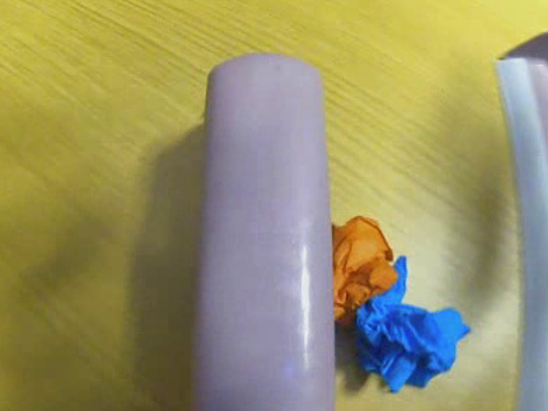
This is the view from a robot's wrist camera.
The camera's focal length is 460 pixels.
Comparing how far the pale purple broom at x=265, y=267 and the orange paper ball at x=362, y=261 are from the camera, the nearer is the pale purple broom.
The blue paper ball at x=405, y=341 sits 13.3 cm from the camera.
As far as I can tell, the surface at x=393, y=166 is 16.6 cm from the camera.
The surface at x=0, y=316 appears at a camera distance of 13.4 cm.
The surface at x=0, y=316 lies at a distance from the orange paper ball at x=362, y=261 of about 12.8 cm.
The straight-line distance between the pale purple broom at x=265, y=267 and the blue paper ball at x=405, y=341 is 5.9 cm.
Measured from the camera, the surface at x=21, y=226 is 14.5 cm away.
